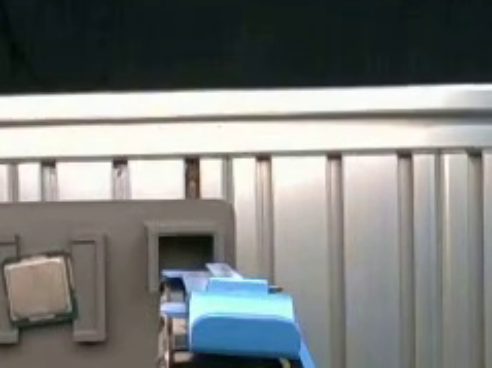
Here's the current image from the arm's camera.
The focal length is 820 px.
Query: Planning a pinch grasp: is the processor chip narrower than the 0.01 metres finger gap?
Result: No
